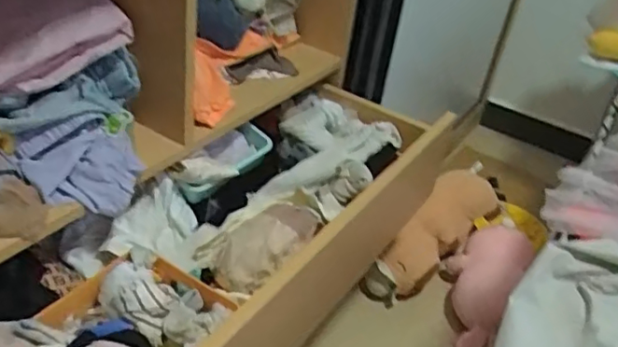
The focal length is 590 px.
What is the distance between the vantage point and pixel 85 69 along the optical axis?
2.505 ft

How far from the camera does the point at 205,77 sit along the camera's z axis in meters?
0.924

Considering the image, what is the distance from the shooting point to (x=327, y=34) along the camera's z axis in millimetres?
1151

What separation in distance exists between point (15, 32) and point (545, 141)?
1839 millimetres

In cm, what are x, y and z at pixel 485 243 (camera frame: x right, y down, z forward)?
(41.9, 16.7, 139.1)

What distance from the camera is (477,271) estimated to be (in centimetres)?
135.9

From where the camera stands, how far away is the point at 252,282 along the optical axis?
73.2cm

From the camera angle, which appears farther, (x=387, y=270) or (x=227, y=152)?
(x=387, y=270)

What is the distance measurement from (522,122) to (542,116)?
0.076 metres

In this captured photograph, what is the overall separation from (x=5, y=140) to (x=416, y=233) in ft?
3.024

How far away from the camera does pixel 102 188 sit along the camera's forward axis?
708mm

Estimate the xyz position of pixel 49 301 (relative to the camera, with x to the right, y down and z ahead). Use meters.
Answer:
(-0.293, 0.145, 0.663)

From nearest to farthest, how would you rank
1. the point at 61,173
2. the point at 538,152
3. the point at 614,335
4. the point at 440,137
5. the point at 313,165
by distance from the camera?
the point at 614,335
the point at 61,173
the point at 313,165
the point at 440,137
the point at 538,152

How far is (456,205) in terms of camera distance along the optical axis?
1.411 meters

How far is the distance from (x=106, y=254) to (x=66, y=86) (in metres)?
0.219

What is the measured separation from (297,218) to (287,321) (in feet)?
0.479

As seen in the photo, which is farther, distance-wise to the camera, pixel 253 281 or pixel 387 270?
pixel 387 270

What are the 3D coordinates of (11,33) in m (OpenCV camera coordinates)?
(-0.367, -0.173, 0.724)

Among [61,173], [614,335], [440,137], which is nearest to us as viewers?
[614,335]

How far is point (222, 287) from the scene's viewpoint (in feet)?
2.384

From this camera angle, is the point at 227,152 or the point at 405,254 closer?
the point at 227,152

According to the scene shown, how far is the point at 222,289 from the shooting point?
0.723 meters

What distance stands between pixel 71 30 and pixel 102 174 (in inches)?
6.92
